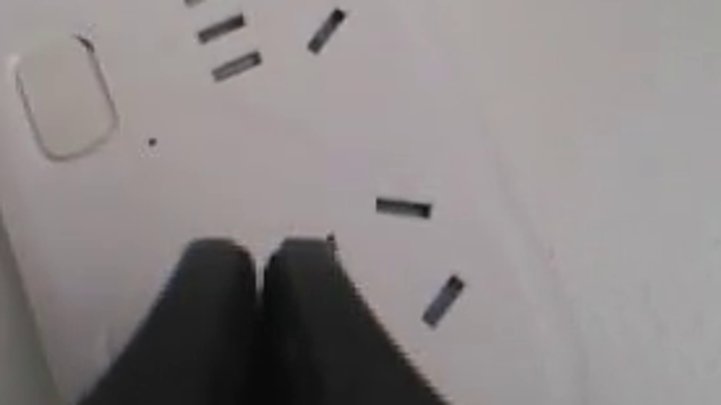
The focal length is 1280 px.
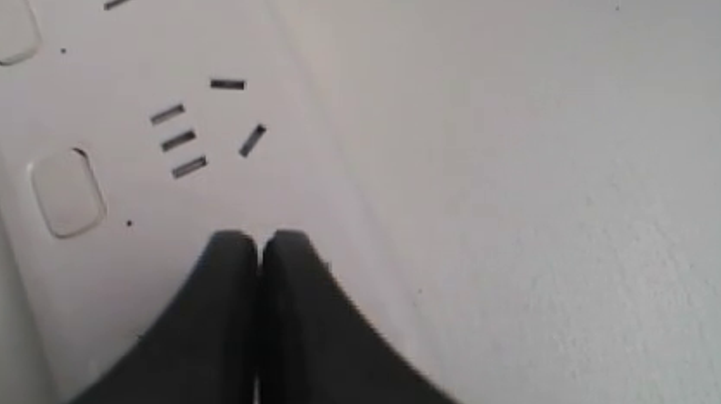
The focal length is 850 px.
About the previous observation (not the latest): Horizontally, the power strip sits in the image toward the left.
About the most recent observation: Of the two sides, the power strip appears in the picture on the left.
